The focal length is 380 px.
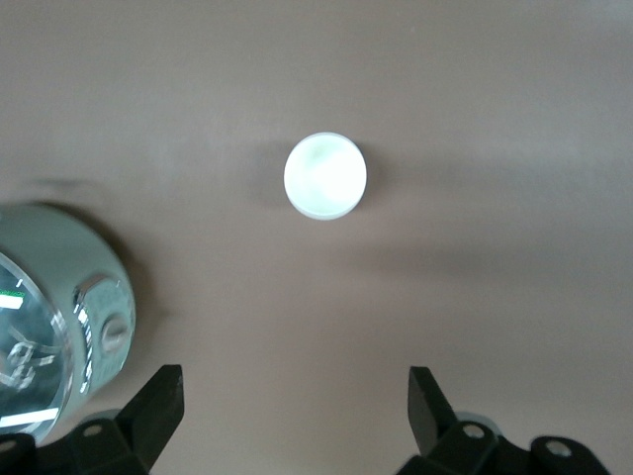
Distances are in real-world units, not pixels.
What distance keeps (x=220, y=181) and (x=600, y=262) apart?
457 millimetres

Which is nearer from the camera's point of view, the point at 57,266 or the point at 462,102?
the point at 57,266

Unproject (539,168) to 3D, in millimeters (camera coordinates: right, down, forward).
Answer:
(248, -82, 429)

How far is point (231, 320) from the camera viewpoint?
0.478 meters

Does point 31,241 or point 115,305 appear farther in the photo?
point 115,305

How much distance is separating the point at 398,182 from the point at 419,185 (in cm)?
2.5

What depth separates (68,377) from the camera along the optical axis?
0.353m

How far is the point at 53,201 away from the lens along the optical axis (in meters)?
0.454

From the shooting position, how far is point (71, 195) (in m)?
0.452

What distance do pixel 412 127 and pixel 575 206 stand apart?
209mm

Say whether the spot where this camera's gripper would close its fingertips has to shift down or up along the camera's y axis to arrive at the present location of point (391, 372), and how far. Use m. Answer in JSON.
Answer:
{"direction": "down", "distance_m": 0.104}

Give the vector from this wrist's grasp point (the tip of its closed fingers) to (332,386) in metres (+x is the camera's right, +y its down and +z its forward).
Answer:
(0.027, 0.124, 0.328)

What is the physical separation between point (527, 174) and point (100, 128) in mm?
489

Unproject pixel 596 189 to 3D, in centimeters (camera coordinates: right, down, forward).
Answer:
(31.5, -5.9, 43.2)

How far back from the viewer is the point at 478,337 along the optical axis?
0.472 meters

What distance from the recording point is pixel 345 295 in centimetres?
46.7

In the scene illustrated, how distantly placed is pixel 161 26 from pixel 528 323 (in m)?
0.544

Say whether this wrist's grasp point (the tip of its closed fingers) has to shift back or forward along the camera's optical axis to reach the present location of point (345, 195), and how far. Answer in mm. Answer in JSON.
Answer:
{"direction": "forward", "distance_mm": 204}

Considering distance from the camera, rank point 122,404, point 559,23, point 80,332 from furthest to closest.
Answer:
point 122,404
point 559,23
point 80,332

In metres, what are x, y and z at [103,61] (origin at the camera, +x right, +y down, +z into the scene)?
(-0.239, -0.199, 0.420)

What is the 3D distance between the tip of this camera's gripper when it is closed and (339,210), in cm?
22.2

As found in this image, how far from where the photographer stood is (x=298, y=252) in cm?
45.8

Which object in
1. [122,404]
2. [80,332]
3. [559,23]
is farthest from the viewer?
[122,404]

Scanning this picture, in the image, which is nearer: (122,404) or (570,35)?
(570,35)

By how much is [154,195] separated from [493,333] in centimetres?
44.2

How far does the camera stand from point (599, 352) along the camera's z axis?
0.471 metres

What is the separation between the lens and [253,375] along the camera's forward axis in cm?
49.3
